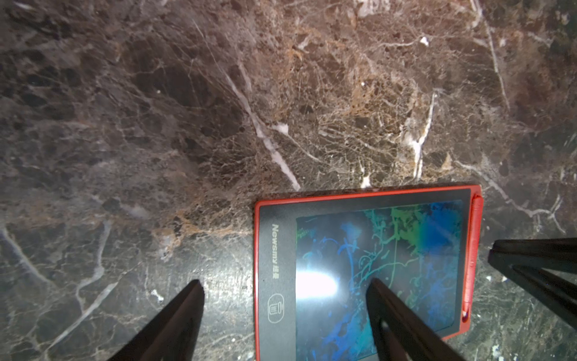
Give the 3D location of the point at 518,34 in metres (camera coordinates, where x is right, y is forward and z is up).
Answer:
(0.236, 0.203, 0.133)

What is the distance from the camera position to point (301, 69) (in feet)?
0.453

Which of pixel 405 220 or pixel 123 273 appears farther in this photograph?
pixel 405 220

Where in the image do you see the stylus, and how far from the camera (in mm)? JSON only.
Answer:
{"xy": [474, 250], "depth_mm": 198}

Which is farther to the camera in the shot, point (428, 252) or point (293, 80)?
point (428, 252)

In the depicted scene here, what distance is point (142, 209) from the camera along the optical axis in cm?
11.7

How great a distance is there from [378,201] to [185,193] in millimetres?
139

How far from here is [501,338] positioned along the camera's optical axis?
23.7 cm

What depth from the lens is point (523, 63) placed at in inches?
8.19

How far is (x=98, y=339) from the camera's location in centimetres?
11.6

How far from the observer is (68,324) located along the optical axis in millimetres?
111

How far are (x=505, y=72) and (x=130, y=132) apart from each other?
328mm

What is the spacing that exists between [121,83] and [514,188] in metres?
0.363

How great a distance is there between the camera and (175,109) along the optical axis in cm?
11.8

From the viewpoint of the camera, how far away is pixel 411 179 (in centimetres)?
17.6

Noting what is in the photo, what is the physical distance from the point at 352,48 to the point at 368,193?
0.334ft

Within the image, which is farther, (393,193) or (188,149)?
(393,193)

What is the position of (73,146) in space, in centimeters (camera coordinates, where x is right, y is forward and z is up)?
(-11.0, 10.5, 1.4)
